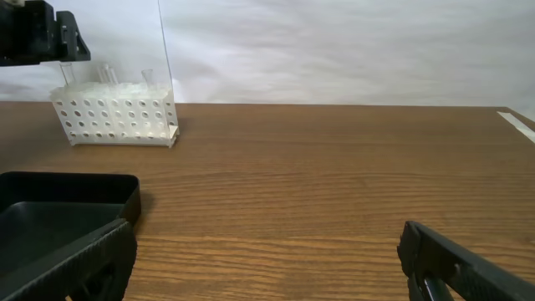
Whats the length of the white perforated rack
Use cm. Just the number. 18.6
Could you tell me the width of the white perforated rack in cm? Just the number. 9.8
